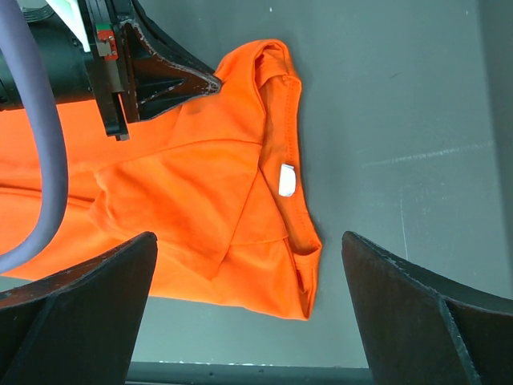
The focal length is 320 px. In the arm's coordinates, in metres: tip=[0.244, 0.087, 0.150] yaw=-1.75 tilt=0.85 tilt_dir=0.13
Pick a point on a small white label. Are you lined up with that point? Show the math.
Small white label: at (287, 176)
Where the gripper would land if lowered straight down: (299, 207)
Gap right in the image ≈ -0.011 m
Gap up in the image ≈ 0.026 m
Image right, in the arm's axes = (cos(yaw), sin(yaw)) = (cos(-1.75), sin(-1.75)) = (-0.178, -0.984)
Image up, in the arm's axes = (-sin(yaw), cos(yaw)) = (0.984, -0.178)
Move = gap right × image right + gap up × image up = -0.011 × (-0.178, -0.984) + 0.026 × (0.984, -0.178) = (0.028, 0.006) m
New position = tip + move = (0.244, 0.087) + (0.028, 0.006) = (0.272, 0.093) m
Distance to move = √(0.028² + 0.006²) = 0.029 m
Lined up (within 0.02 m)? 0.029 ≥ 0.02, so no
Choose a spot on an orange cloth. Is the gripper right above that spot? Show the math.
Orange cloth: at (193, 180)
Where the gripper would land if lowered straight down: (299, 207)
Gap right in the image ≈ -0.098 m
Gap up in the image ≈ 0.022 m
Image right, in the arm's axes = (cos(yaw), sin(yaw)) = (cos(-1.75), sin(-1.75)) = (-0.178, -0.984)
Image up, in the arm's axes = (-sin(yaw), cos(yaw)) = (0.984, -0.178)
Move = gap right × image right + gap up × image up = -0.098 × (-0.178, -0.984) + 0.022 × (0.984, -0.178) = (0.039, 0.093) m
New position = tip + move = (0.244, 0.087) + (0.039, 0.093) = (0.283, 0.180) m
Distance to move = √(0.039² + 0.093²) = 0.101 m
Lined up (within 0.02 m)? 0.101 ≥ 0.02, so no
